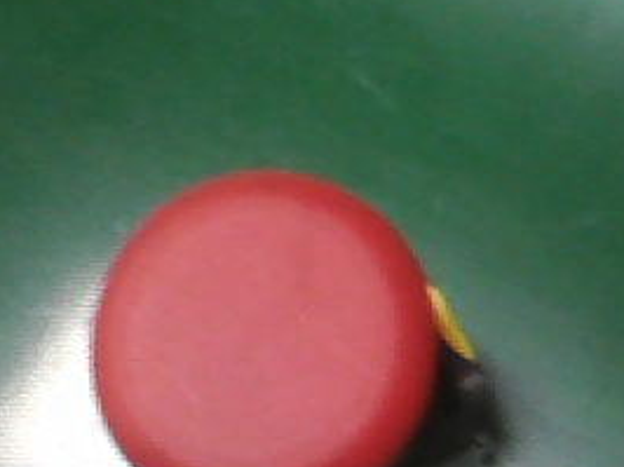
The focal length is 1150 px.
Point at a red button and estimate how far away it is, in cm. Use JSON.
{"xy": [266, 325], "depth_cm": 11.4}
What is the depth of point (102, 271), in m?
0.206
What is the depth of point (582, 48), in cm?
21.2
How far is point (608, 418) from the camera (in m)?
0.192
